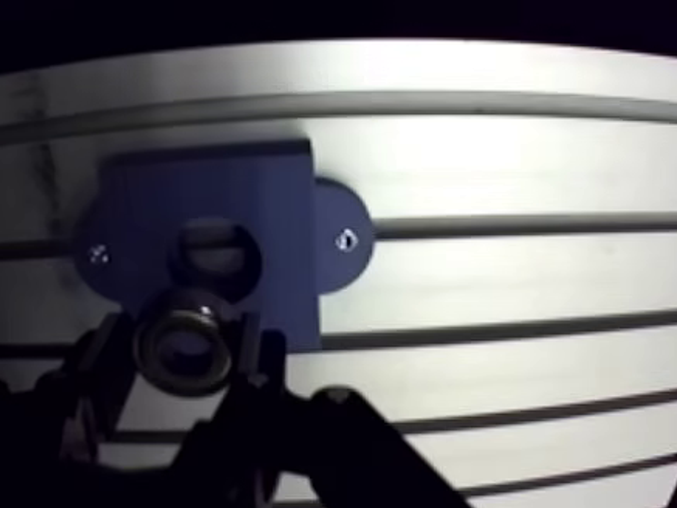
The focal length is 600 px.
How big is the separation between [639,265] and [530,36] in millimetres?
116

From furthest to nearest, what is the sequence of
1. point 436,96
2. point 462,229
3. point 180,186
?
1. point 462,229
2. point 436,96
3. point 180,186

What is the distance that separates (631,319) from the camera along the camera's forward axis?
266 millimetres

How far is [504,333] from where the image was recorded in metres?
0.261

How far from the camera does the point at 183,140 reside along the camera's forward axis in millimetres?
214

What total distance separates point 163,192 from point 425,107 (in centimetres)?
10.3

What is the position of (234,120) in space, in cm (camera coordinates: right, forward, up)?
(-3.8, 21.7, 5.0)

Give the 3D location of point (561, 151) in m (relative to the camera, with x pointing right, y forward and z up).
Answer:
(0.091, 0.227, 0.042)

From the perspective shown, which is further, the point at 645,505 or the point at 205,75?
the point at 645,505

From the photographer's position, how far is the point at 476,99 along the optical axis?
22.2 centimetres

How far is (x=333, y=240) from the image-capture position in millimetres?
224

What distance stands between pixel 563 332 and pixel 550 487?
4.03 inches

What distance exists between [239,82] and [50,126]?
78 millimetres

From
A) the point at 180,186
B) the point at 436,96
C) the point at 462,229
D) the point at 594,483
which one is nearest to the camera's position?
the point at 180,186

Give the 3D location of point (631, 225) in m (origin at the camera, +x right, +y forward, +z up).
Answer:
(0.134, 0.247, 0.014)

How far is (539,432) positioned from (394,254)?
5.09 inches

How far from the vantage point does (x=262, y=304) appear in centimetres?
21.5

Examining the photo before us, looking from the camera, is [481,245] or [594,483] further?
[594,483]

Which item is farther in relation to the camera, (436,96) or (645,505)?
(645,505)

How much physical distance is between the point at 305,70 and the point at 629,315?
0.628 feet

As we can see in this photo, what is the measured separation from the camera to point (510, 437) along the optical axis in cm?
28.2

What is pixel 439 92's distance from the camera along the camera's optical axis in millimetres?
220

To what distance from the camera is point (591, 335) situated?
0.860 feet
